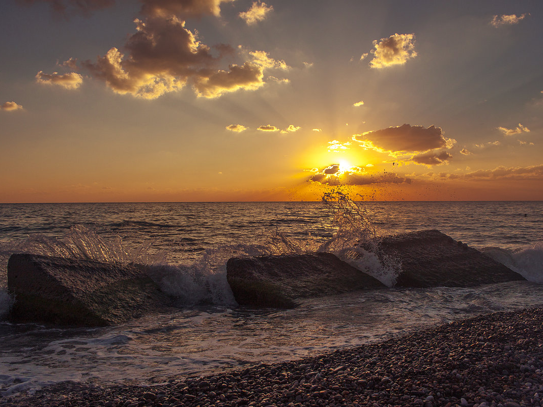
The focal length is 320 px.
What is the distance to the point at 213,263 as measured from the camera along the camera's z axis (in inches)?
332

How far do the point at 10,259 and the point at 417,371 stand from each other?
713cm

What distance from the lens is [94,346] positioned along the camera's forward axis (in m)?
4.56

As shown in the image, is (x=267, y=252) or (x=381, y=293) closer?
(x=381, y=293)

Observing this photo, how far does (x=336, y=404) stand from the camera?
9.06 ft

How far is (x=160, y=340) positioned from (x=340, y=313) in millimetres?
3088

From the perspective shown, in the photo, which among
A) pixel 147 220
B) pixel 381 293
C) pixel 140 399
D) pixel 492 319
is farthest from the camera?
pixel 147 220

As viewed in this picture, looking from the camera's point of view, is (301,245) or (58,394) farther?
(301,245)

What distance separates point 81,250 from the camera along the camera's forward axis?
27.7 ft

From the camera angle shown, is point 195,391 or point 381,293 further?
point 381,293

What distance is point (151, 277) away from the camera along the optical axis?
25.6ft

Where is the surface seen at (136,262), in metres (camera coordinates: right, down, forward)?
(-3.64, 1.60, 8.76)

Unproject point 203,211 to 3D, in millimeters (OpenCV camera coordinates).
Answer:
(-10468, 1348, 50141)

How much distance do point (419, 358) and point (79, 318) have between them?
519 centimetres

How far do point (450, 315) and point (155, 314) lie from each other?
5.38m

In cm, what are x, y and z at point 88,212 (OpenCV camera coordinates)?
(-2588, 131, 4608)

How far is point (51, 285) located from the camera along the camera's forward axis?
5.70 metres

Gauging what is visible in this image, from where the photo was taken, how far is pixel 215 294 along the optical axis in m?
7.30

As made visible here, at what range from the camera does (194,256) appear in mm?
12083

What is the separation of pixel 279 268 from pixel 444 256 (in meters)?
5.08

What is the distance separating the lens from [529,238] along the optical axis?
17664 mm

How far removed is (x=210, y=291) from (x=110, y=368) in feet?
11.7

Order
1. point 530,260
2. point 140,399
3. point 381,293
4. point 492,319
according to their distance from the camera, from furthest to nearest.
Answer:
point 530,260, point 381,293, point 492,319, point 140,399
